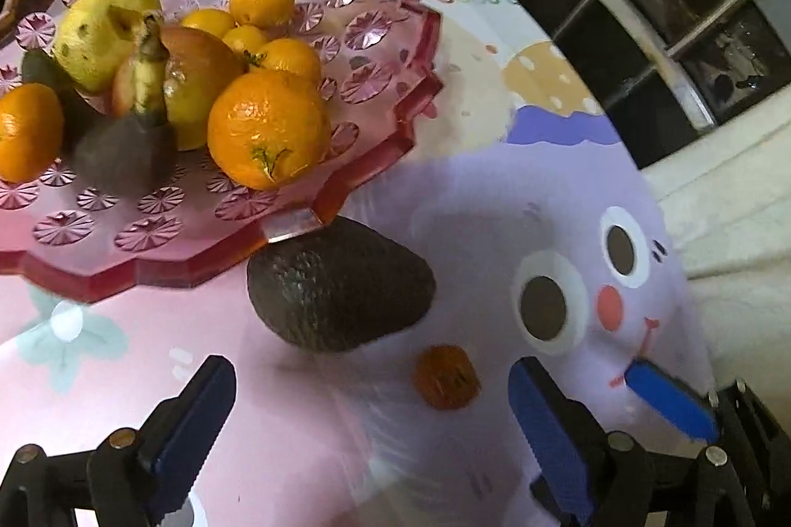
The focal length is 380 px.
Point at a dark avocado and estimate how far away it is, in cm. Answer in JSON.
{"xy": [337, 288], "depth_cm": 13.4}
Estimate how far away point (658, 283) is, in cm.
25.6
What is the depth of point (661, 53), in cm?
28.2
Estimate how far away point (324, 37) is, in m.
0.199
